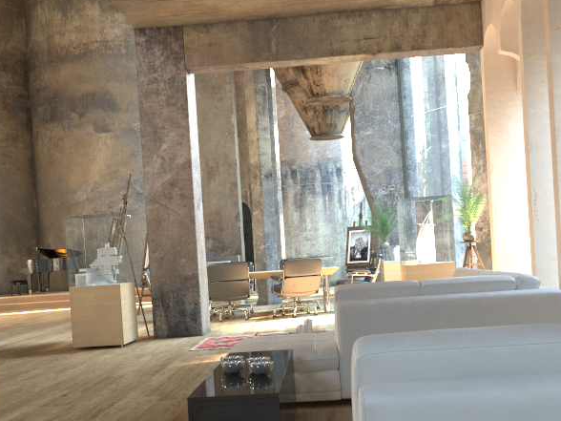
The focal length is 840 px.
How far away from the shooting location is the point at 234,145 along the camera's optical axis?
1747 centimetres

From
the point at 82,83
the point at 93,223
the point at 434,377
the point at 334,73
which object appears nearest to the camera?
the point at 434,377

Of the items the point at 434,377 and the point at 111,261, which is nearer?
the point at 434,377

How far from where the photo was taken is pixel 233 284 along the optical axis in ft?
41.0

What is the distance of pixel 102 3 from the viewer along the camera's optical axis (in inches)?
962

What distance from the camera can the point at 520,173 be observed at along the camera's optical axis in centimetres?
1031

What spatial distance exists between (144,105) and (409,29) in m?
3.39

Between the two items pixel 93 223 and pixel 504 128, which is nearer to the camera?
pixel 504 128

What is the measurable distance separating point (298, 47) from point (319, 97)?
4.43m

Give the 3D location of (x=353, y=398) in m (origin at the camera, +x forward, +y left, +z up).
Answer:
(1.84, -0.16, -0.42)

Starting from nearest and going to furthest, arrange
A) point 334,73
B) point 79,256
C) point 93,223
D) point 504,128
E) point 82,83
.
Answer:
point 504,128 < point 334,73 < point 82,83 < point 79,256 < point 93,223

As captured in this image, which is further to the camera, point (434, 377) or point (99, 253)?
point (99, 253)

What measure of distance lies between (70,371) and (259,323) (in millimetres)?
4652

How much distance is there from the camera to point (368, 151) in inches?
662

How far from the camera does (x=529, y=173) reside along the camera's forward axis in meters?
8.42

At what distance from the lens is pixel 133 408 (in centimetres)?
533

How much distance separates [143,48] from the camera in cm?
1058

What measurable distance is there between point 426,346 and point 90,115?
920 inches

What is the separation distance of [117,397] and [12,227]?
67.5 ft

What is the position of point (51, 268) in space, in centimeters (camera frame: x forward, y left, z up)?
(2263, 619, -158)

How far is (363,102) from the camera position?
16.9m

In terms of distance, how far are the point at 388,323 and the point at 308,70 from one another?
10363 mm

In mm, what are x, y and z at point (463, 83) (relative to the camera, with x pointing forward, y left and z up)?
(38131, -8185, 5647)
